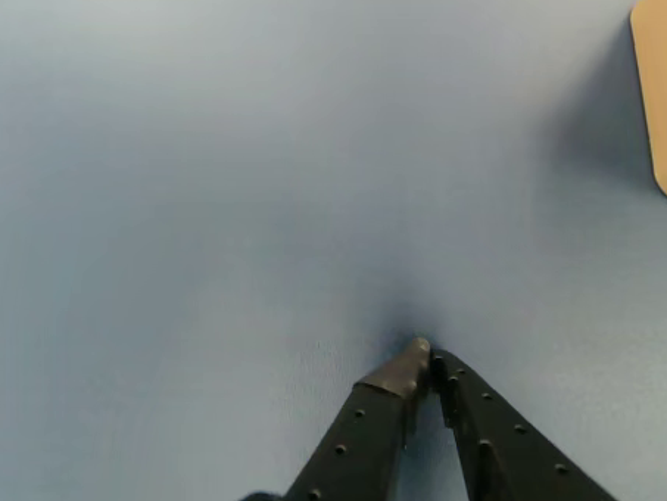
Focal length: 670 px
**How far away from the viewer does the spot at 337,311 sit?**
14.4 centimetres

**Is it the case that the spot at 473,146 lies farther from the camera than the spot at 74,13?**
nope

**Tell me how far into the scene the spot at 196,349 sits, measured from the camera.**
14.9 centimetres

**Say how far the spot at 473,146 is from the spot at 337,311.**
4.6 centimetres

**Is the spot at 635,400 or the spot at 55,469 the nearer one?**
the spot at 635,400

